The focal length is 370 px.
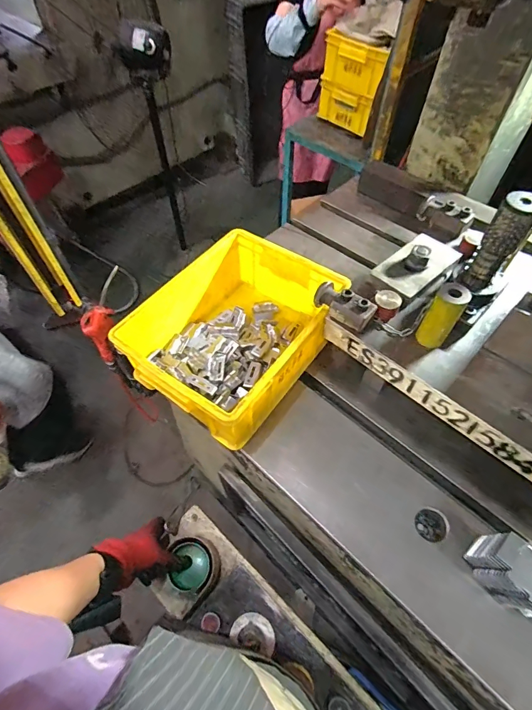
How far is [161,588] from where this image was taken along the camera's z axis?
601 mm

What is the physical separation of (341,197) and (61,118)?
196.7cm

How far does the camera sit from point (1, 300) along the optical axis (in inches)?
58.38

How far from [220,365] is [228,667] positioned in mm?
408

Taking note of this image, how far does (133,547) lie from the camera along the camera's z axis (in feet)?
1.681

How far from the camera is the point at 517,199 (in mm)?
485

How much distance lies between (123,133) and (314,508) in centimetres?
223.0

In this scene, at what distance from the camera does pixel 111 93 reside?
1.814m

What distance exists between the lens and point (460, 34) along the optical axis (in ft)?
2.482

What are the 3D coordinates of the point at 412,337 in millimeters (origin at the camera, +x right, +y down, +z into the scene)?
(221, -26, 574)

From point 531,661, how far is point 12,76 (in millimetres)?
2619

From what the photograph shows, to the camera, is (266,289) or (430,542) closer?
(430,542)

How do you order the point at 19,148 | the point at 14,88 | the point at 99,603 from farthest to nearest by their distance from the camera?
the point at 14,88 → the point at 19,148 → the point at 99,603

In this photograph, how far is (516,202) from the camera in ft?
1.554

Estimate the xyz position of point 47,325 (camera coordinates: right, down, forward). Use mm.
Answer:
(-1239, -167, 2062)

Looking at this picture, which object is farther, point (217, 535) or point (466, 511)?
point (217, 535)

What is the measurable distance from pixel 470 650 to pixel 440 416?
0.972 feet

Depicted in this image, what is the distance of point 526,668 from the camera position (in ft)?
1.489

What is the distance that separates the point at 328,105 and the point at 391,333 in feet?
3.909

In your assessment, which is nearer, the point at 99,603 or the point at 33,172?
the point at 99,603

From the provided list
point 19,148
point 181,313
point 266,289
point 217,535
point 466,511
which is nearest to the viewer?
point 466,511

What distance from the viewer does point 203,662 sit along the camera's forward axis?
268mm

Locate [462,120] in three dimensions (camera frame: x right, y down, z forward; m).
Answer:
(0.427, -0.511, 0.841)
